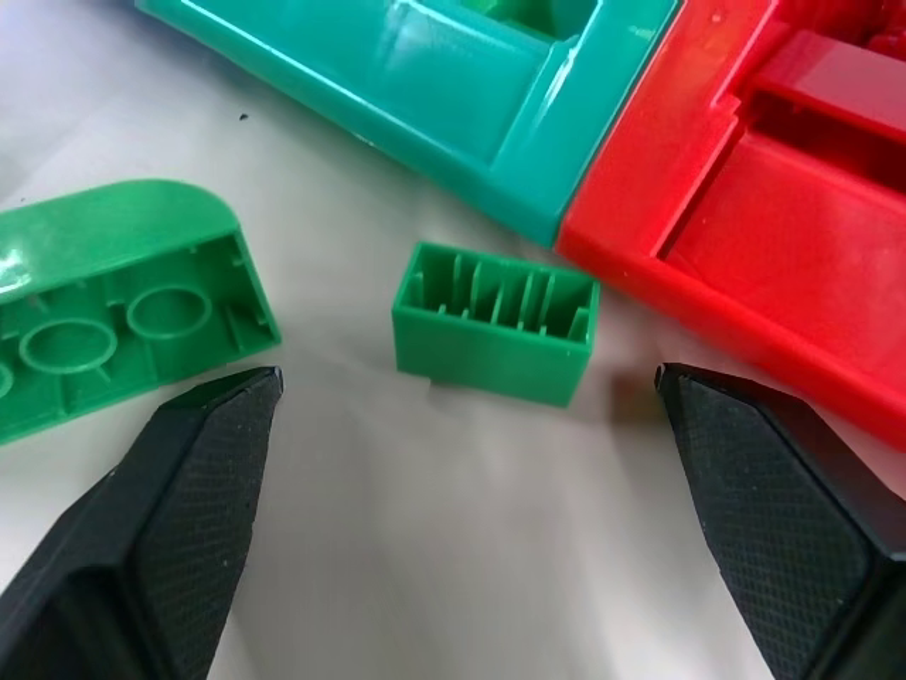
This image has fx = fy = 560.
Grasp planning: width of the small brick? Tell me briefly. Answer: roughly 0.031m
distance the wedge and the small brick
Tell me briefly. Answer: Around 0.060m, point to point.
